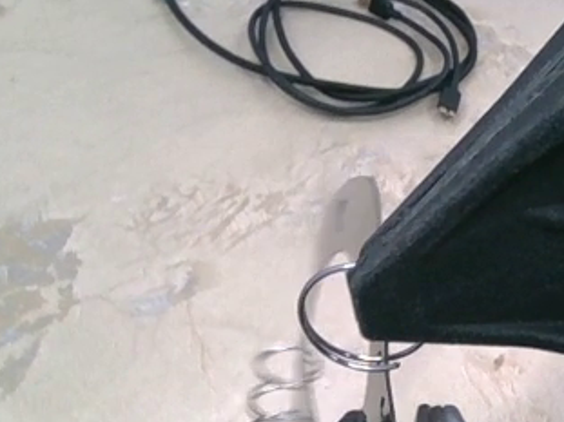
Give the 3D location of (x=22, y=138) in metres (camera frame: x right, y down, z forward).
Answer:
(-0.159, -0.044, 0.544)

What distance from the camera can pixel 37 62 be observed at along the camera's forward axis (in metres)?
0.595

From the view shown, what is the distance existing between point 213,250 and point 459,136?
0.668 ft

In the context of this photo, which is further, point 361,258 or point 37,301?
point 37,301

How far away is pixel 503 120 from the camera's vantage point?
107 mm

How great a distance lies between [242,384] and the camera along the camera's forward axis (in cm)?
42.9

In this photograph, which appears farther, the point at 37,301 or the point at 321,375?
the point at 37,301

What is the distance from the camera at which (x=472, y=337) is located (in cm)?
11.9

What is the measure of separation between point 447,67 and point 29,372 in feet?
1.172

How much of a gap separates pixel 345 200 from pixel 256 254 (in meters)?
0.074

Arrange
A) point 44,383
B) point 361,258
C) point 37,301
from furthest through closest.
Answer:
point 37,301 > point 44,383 > point 361,258

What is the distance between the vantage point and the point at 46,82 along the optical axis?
58.3 centimetres

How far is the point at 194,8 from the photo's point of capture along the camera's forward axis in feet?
2.128

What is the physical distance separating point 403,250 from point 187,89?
48.6cm

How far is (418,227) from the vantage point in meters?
0.113

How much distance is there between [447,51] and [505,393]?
0.294 m

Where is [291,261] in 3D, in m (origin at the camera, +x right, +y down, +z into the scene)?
(0.007, 0.031, 0.485)

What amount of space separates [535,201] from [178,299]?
376 mm

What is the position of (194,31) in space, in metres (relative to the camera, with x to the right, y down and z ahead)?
(-0.059, -0.130, 0.614)

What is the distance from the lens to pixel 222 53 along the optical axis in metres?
0.597

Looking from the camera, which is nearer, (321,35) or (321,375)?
(321,375)

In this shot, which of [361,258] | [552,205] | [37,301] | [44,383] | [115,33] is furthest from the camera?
[115,33]

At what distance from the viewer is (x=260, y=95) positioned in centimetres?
58.6
